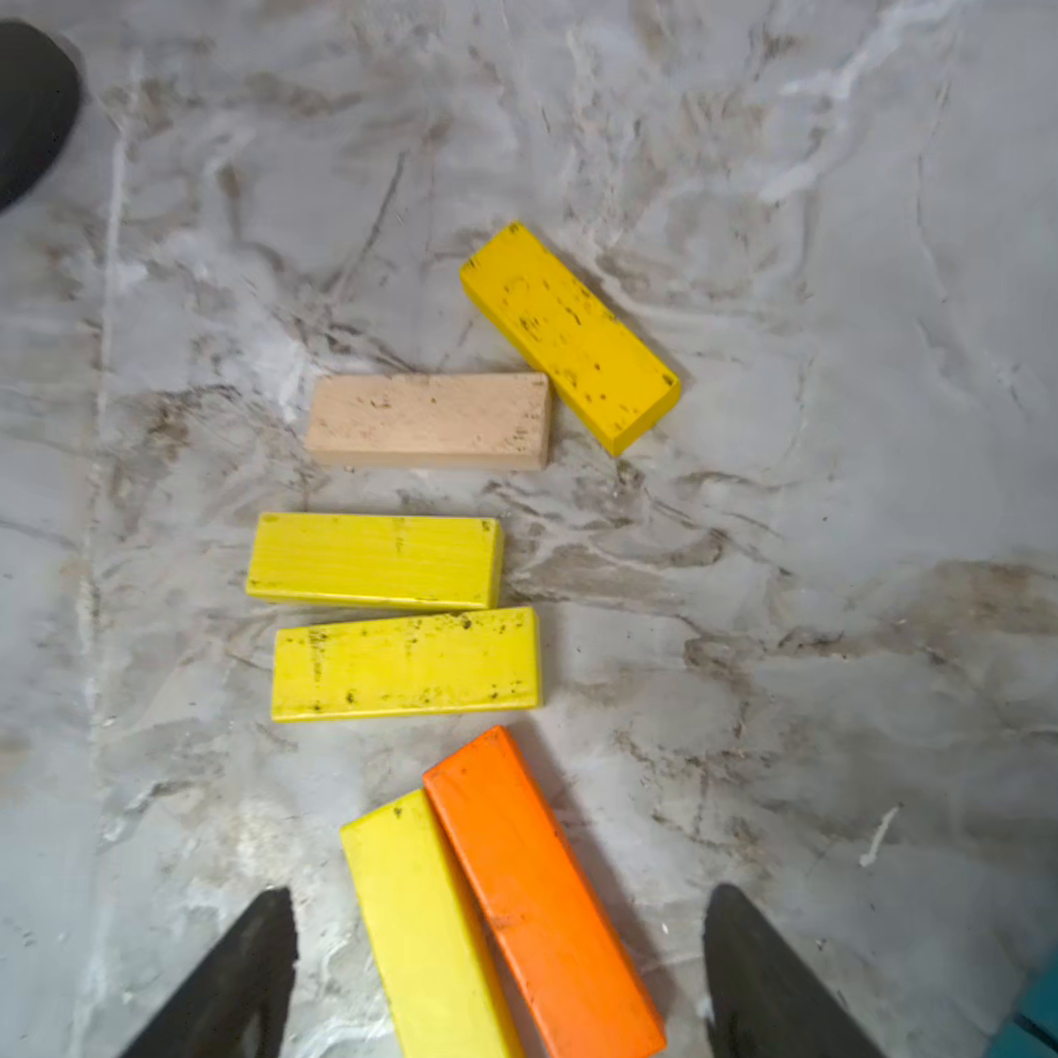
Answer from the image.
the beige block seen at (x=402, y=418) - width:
0.032 metres
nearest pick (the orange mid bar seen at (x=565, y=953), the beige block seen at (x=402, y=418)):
the orange mid bar
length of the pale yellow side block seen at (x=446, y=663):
0.090 metres
